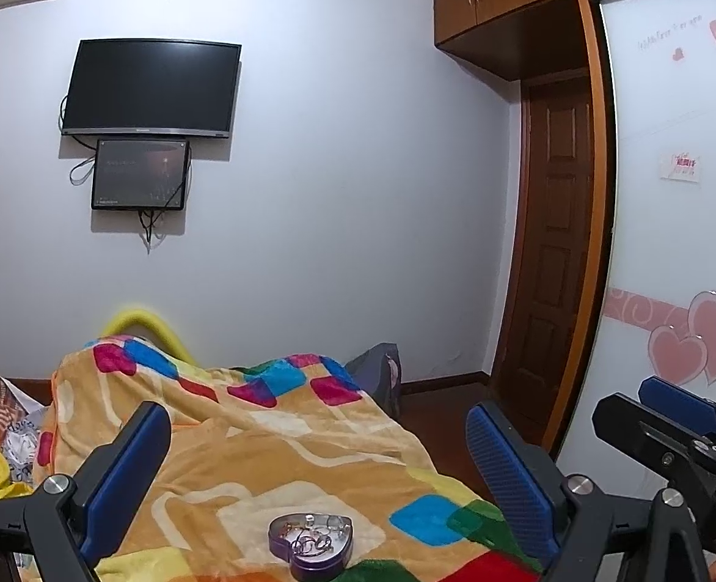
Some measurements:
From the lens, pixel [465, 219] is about 210.7 cm away.
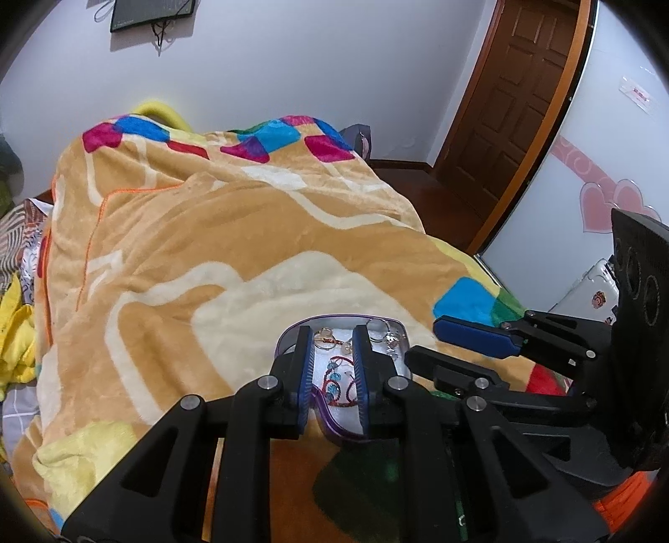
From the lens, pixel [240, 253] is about 23.3 cm away.
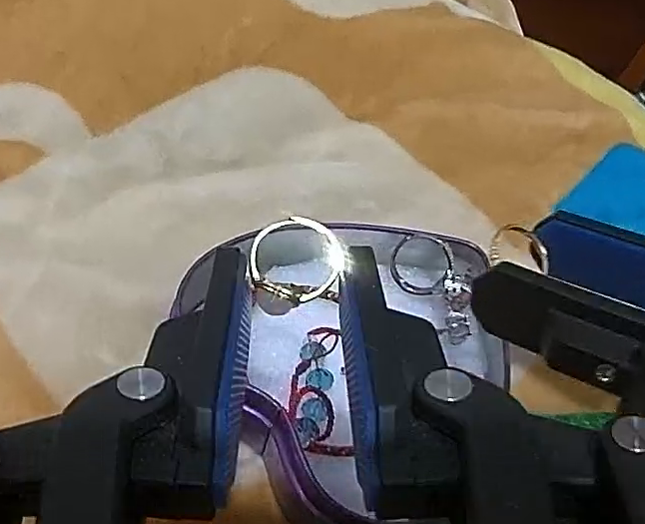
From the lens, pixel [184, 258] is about 20.4 cm away.
